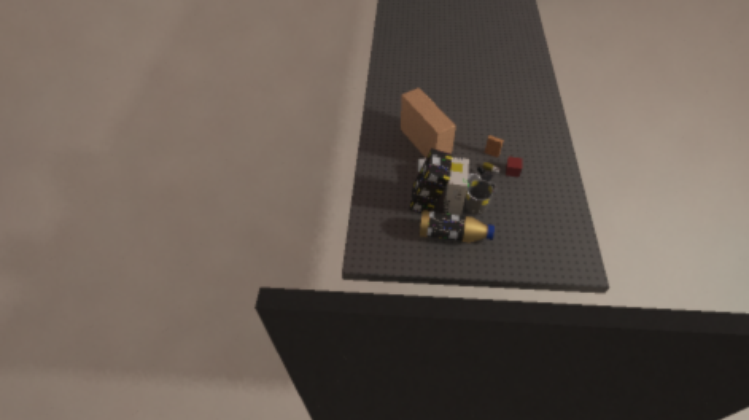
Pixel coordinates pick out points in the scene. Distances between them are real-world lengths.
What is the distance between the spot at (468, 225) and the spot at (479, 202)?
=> 6.0 centimetres
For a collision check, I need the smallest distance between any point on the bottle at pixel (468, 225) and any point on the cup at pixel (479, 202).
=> 2.6 centimetres
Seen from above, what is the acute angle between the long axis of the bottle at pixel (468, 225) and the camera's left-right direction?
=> 10 deg
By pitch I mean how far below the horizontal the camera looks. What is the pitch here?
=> 55 deg
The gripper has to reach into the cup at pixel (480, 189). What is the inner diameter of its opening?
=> 5.2 centimetres
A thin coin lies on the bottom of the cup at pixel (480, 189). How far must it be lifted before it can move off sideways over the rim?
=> 5.9 centimetres
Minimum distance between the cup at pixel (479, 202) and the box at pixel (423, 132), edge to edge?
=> 11.3 centimetres
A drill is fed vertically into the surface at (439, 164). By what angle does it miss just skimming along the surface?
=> 76 deg
